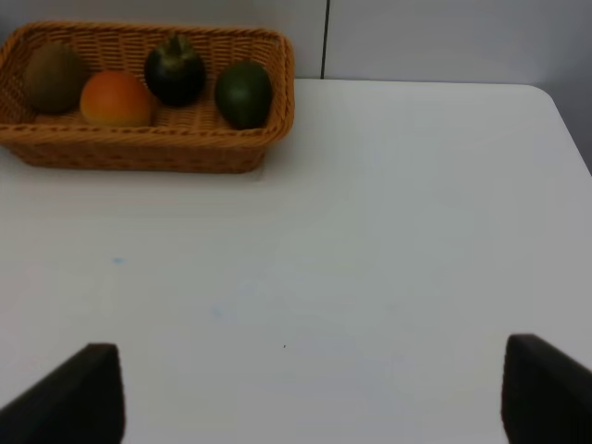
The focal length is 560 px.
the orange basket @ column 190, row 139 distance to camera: 0.48 m.
